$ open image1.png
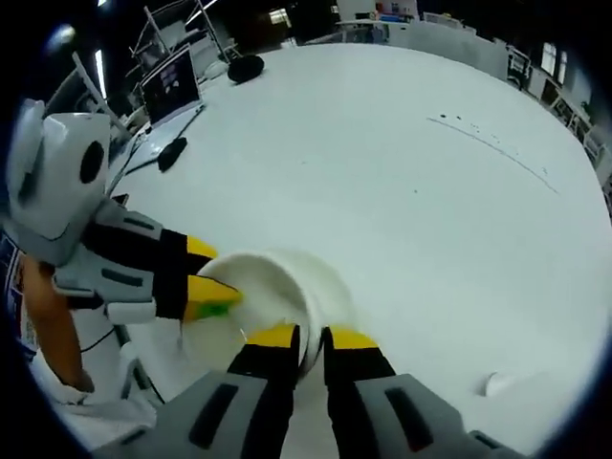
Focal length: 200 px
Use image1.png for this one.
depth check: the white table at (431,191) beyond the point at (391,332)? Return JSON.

{"value": true}

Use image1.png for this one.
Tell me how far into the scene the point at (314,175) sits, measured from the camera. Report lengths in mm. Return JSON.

{"value_mm": 249}

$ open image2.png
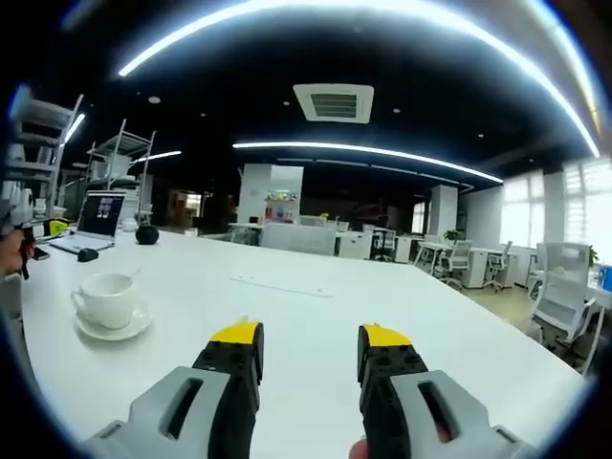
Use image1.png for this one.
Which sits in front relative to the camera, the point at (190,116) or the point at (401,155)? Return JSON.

{"value": "point at (401,155)"}

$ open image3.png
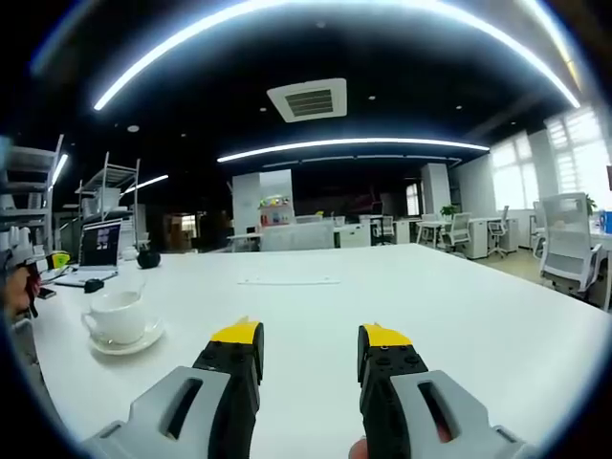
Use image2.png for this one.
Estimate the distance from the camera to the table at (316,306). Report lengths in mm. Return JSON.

{"value_mm": 442}

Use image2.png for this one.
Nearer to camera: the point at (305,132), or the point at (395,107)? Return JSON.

{"value": "point at (395,107)"}

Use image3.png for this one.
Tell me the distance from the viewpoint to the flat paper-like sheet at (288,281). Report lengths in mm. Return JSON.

{"value_mm": 563}

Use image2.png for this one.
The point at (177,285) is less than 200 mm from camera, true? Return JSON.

{"value": false}

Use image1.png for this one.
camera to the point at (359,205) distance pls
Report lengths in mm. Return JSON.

{"value_mm": 214}

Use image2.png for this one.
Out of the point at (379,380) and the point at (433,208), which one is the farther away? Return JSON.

{"value": "point at (433,208)"}

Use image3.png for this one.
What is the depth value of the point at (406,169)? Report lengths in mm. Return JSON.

{"value_mm": 5056}

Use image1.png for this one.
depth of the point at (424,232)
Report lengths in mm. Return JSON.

{"value_mm": 184}

